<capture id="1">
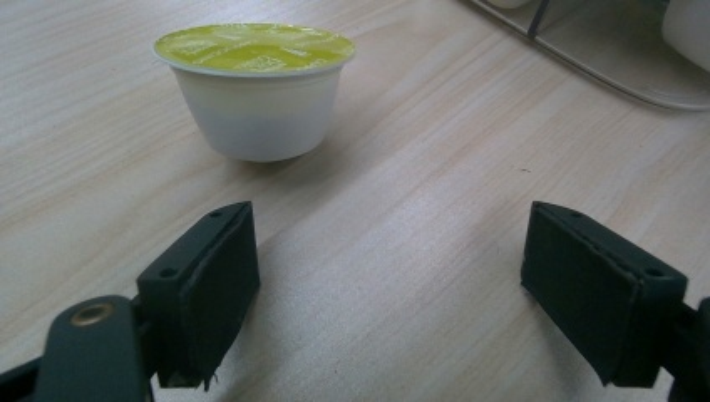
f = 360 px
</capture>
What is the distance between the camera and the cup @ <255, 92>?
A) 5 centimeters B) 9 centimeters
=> B
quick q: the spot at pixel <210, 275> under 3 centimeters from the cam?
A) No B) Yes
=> A
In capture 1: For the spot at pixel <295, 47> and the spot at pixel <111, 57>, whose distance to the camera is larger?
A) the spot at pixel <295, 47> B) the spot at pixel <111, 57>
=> B
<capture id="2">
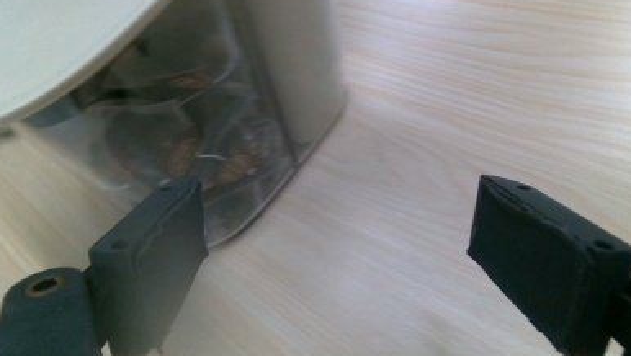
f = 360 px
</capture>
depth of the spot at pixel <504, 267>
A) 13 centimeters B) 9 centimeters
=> B
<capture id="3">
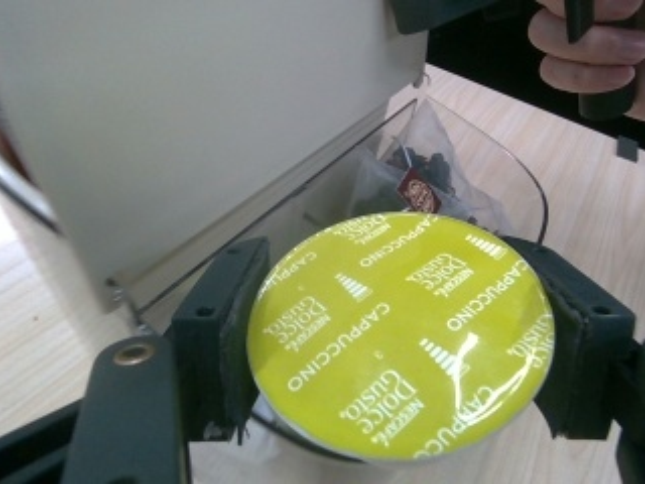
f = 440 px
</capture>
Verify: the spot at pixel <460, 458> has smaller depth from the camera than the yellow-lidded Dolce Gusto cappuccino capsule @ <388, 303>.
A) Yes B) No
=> B
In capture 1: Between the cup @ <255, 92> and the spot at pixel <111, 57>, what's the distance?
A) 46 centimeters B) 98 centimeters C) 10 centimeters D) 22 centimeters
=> C
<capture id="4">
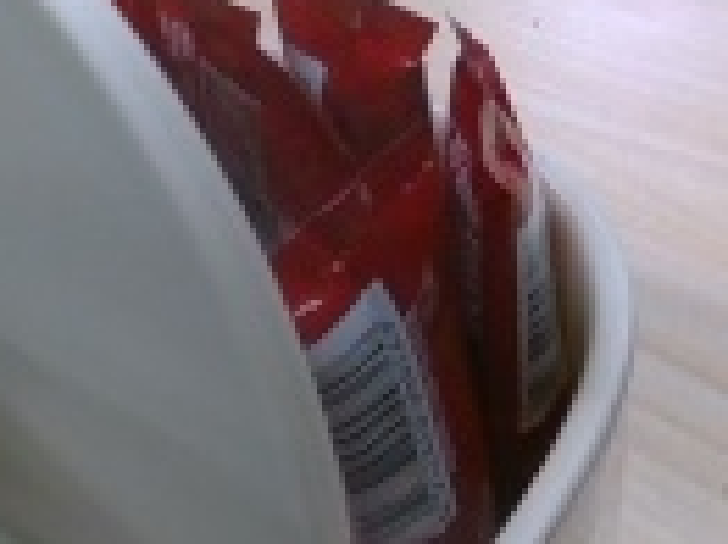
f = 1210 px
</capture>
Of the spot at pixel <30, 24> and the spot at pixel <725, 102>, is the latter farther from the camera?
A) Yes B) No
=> A
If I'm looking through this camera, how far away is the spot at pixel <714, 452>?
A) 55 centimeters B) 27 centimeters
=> B
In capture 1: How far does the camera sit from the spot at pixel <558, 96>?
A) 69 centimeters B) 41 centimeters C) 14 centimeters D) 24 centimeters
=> C
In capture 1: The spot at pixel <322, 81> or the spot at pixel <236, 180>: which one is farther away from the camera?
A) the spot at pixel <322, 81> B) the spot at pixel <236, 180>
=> B
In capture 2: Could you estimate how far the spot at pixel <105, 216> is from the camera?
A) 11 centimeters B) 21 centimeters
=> B
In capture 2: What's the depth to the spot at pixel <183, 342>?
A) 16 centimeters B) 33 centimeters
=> A
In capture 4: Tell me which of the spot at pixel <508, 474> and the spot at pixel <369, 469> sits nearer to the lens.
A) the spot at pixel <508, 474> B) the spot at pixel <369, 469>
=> B
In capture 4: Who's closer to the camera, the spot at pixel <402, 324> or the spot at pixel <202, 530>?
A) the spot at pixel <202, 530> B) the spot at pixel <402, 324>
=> A
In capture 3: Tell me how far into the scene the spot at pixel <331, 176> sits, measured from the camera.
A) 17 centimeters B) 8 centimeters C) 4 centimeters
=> A
